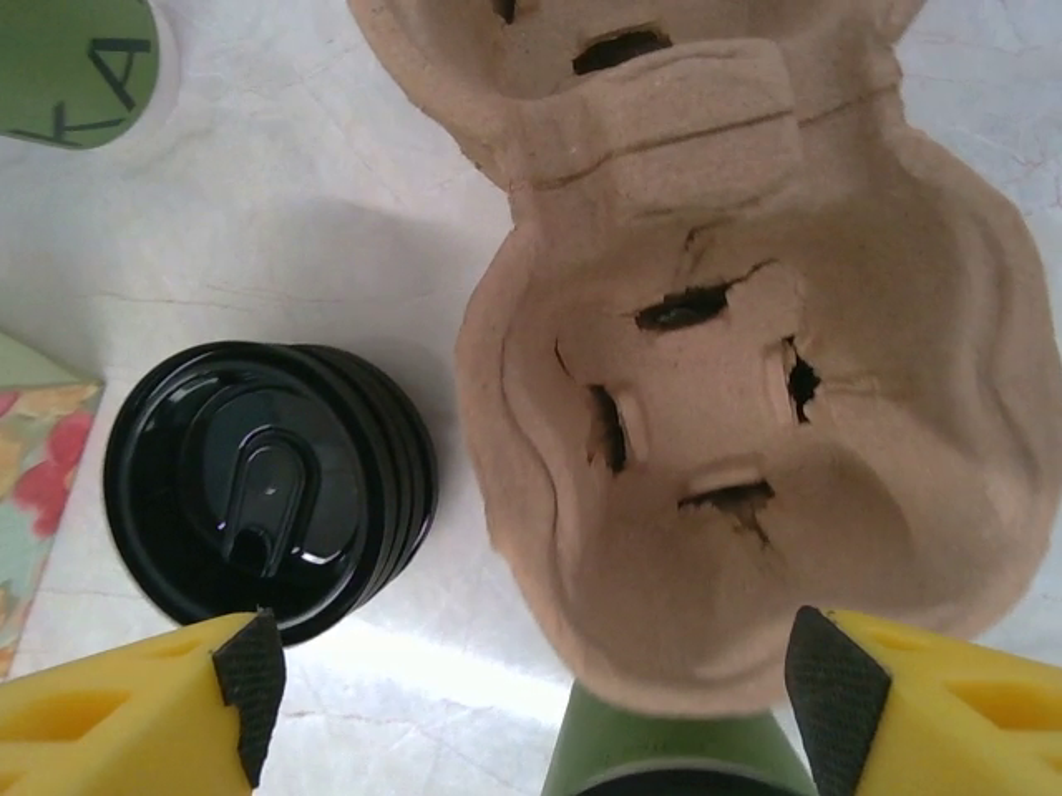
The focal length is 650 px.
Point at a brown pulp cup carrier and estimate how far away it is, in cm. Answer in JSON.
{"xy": [714, 332], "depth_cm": 15.6}
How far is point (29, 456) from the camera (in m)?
0.231
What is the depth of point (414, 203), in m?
0.229
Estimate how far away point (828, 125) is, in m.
0.117
